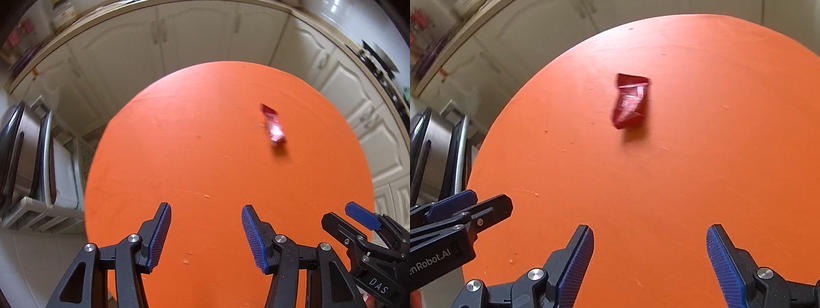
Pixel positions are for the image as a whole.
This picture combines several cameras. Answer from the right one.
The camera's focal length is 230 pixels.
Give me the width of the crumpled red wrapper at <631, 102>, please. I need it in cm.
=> 3.2 centimeters
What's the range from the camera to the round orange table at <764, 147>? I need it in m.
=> 0.180 meters
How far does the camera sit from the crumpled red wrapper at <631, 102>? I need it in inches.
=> 8.7 inches
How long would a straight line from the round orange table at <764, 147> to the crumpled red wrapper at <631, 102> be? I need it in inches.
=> 5.3 inches
